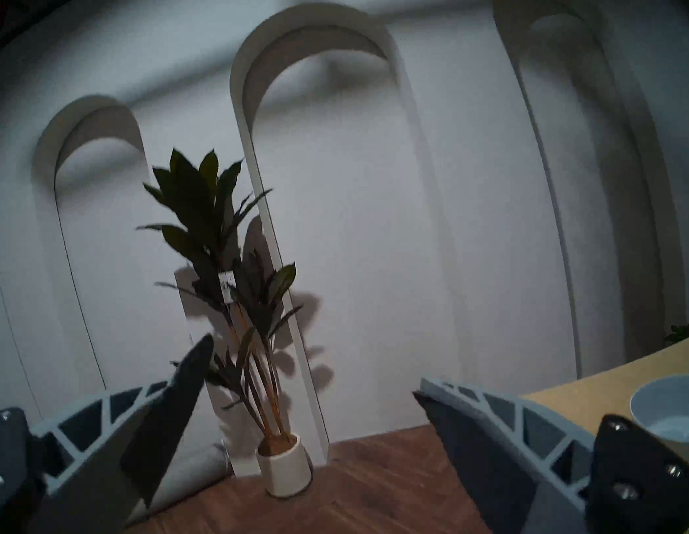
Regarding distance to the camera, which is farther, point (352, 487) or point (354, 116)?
point (354, 116)

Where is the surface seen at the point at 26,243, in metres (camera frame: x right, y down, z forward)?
(-1.804, -0.162, 1.454)

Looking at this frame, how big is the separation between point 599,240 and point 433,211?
3.037 feet

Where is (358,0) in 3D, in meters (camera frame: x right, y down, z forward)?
(0.087, -1.257, 1.395)

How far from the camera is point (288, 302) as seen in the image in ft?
5.25

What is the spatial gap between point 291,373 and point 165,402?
148.6 cm

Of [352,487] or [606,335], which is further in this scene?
[606,335]

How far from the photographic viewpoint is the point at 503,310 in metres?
1.45

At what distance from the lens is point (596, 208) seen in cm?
159.9

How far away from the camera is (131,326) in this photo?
5.421 ft

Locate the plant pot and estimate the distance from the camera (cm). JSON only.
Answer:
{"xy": [285, 471], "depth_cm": 127.2}

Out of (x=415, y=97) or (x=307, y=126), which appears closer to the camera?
(x=415, y=97)

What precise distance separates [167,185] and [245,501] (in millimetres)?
1400

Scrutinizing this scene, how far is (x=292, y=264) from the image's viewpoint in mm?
1361

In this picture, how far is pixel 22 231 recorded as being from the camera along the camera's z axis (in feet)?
4.76

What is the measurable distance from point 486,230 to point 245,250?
1080 mm

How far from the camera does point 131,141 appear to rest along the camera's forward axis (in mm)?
1607

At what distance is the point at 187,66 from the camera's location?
4.637 feet
